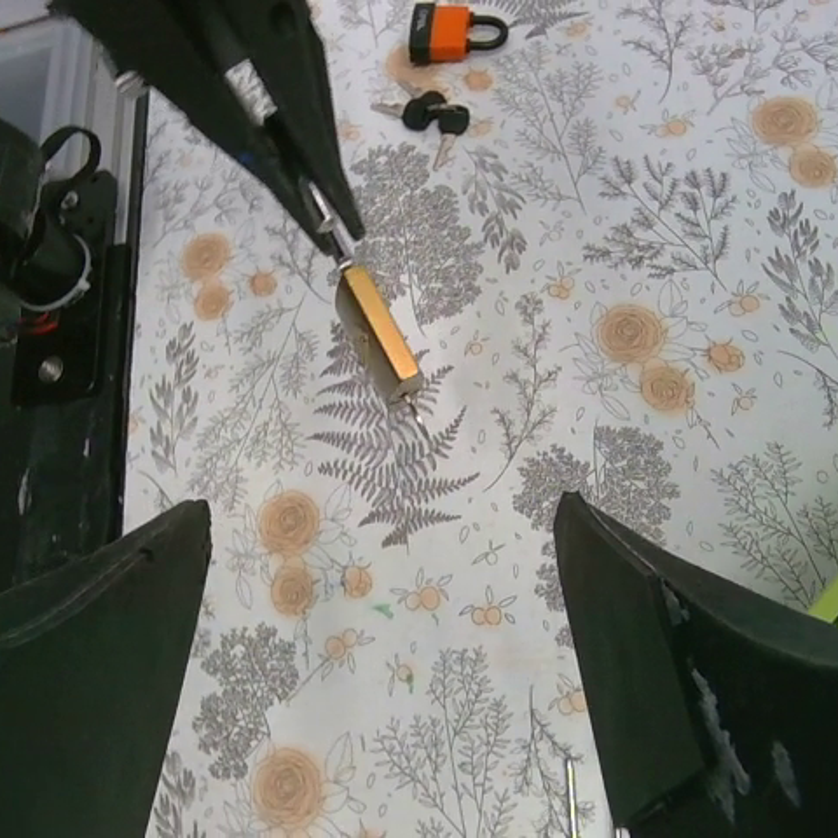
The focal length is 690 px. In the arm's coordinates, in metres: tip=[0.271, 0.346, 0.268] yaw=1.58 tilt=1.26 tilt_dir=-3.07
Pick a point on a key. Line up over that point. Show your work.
Key: at (453, 117)
Spot straight below the gripper: (478, 629)
Error right in the picture ≈ -0.001 m
Error up in the picture ≈ 0.353 m
Picture right, in the arm's axes = (cos(yaw), sin(yaw)) = (cos(1.58), sin(1.58)) = (-0.009, 1.000)
Picture up, in the arm's axes = (-sin(yaw), cos(yaw)) = (-1.000, -0.009)
Move = error right * picture right + error up * picture up = -0.001 * (-0.009, 1.000) + 0.353 * (-1.000, -0.009) = (-0.353, -0.004) m
New position = tip + move = (0.271, 0.346) + (-0.353, -0.004) = (-0.082, 0.342) m
Distance to move = sqrt((-0.353)^2 + (-0.004)^2) = 0.353 m
Already lined up (within 0.02 m)? 0.353 >= 0.02, so no
